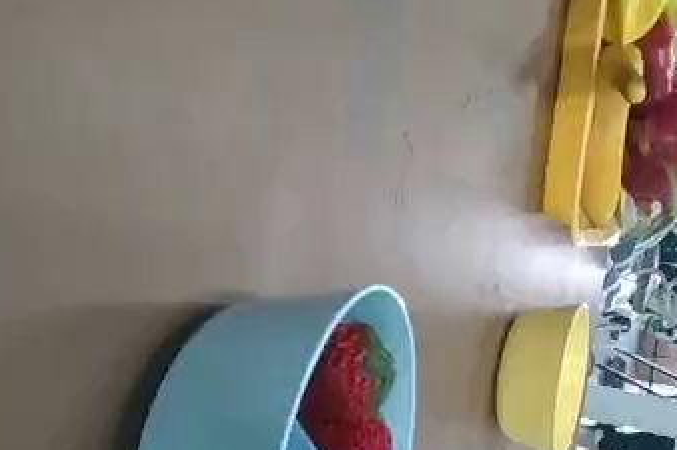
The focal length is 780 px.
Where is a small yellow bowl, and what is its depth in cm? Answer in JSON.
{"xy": [541, 377], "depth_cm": 52.9}
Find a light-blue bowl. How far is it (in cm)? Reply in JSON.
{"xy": [221, 425], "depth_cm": 18.5}
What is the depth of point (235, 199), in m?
0.238
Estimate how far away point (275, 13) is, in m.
0.242
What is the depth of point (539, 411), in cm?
53.4
